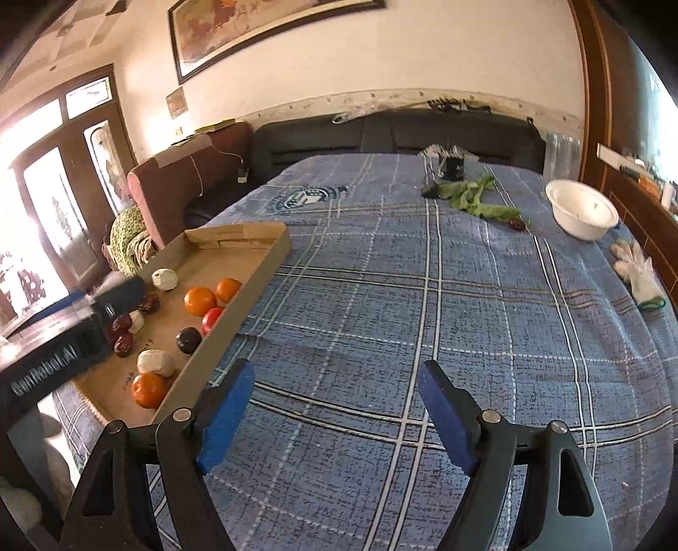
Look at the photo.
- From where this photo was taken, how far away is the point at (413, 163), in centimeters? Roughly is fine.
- 57 centimeters or so.
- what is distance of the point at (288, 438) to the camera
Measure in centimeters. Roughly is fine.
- 16 centimeters, roughly.
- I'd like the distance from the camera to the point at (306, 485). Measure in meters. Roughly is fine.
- That's 0.13 meters.
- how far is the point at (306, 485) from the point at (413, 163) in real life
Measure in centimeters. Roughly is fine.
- About 65 centimeters.
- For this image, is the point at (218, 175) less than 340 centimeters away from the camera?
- yep
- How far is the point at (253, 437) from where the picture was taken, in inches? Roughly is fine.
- 6 inches.
